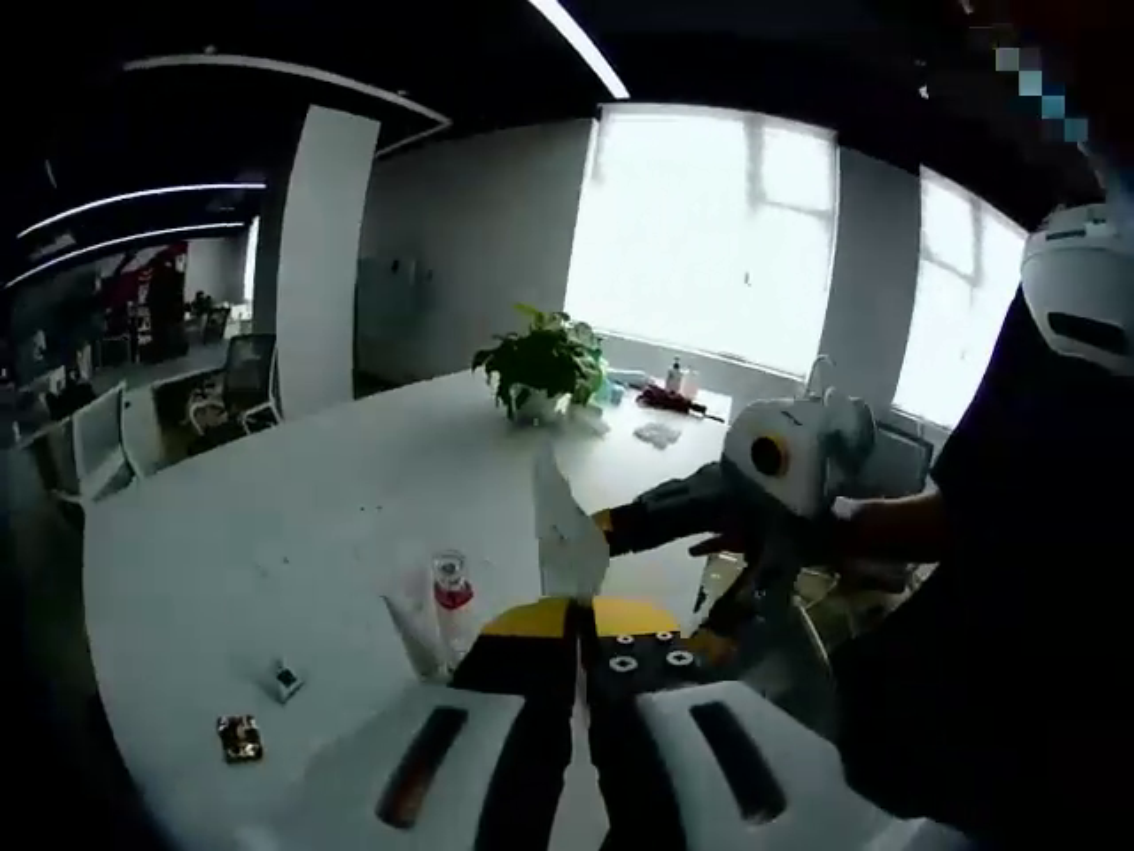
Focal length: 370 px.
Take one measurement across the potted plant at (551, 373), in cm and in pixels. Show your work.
Real span ≈ 31.9 cm
Edge pixels: (507, 336), (585, 402)
Span in the image = √((585 − 507)² + (402 − 336)²) = 102 px
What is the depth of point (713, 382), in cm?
233.7
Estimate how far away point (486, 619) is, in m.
0.453
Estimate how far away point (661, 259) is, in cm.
227.9
